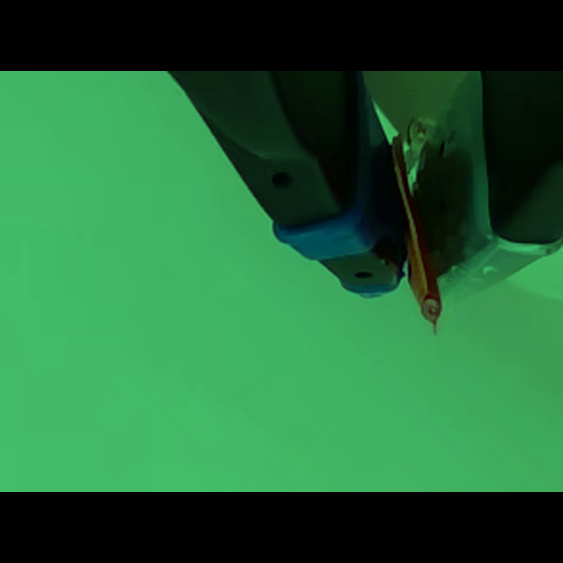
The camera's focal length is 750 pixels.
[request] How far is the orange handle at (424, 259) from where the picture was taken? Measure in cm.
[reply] 12.2
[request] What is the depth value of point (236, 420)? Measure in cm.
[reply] 62.2
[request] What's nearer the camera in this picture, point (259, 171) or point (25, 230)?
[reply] point (259, 171)
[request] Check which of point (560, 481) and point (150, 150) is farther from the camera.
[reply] point (560, 481)
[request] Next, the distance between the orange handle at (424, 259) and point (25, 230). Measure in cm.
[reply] 48.7
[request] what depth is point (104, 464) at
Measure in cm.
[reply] 56.0
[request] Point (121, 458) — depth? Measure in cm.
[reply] 56.8
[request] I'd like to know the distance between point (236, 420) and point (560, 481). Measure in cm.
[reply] 41.6
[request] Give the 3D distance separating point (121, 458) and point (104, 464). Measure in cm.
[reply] 1.4
